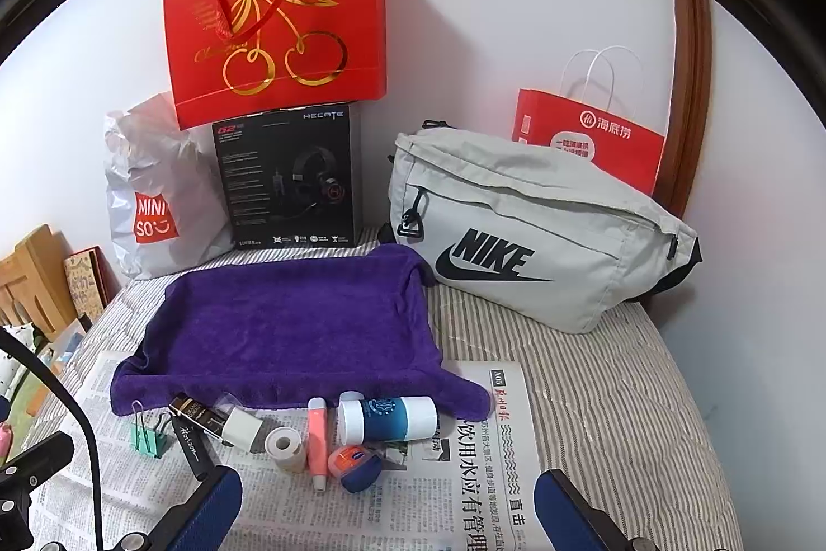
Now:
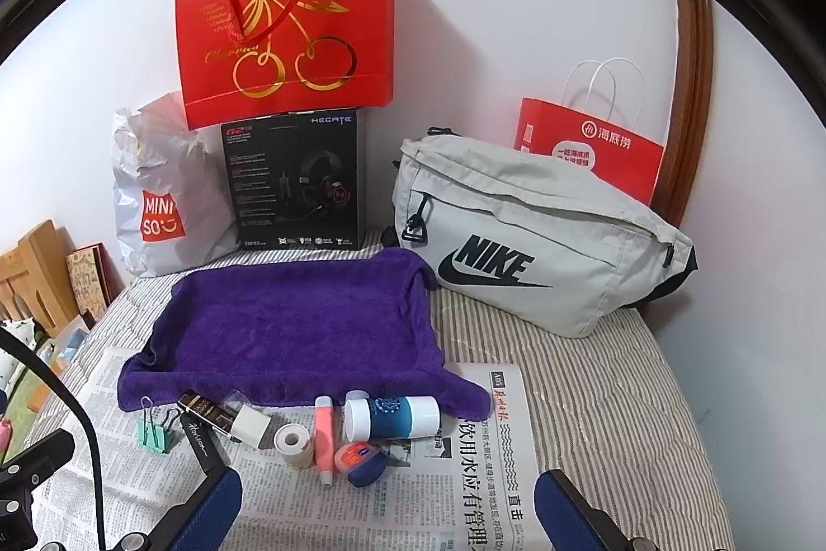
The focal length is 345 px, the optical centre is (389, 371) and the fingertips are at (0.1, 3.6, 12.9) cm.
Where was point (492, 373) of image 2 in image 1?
[492, 371]
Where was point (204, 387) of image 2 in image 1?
[195, 390]
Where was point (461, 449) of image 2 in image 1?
[460, 451]
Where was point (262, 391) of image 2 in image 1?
[253, 393]
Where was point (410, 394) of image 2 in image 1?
[406, 394]
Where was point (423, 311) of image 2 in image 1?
[420, 308]
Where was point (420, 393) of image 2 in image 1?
[416, 393]
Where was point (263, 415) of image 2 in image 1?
[255, 418]
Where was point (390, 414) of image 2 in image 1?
[385, 416]
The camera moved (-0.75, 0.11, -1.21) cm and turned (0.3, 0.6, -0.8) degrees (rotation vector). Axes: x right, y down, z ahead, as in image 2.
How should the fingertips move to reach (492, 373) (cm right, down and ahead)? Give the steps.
Same point in image 1: (492, 371)
Lens distortion: small
Corrected for the turn = (492, 371) rotated by (-0.3, -0.6, 0.8) degrees = (488, 374)
Parallax in x = 488 - 492 = -4 px, too small to triangulate
Depth by eye ≈ 34.8 cm
Right of the camera ≈ 10.7 cm
Down from the camera ≈ 0.2 cm
From the fingertips = (right, down, depth) - fingertips = (10.7, 0.2, 34.8) - (0.1, 3.6, 12.9) = (10.6, -3.4, 21.9) cm
Between the fingers? no
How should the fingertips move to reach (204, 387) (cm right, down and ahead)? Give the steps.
Same point in image 1: (195, 390)
Lens distortion: too large to triangulate
Depth by eye ≈ 30.6 cm
Right of the camera ≈ -18.3 cm
Down from the camera ≈ 1.6 cm
From the fingertips = (right, down, depth) - fingertips = (-18.3, 1.6, 30.6) - (0.1, 3.6, 12.9) = (-18.4, -2.0, 17.7) cm
Between the fingers? no
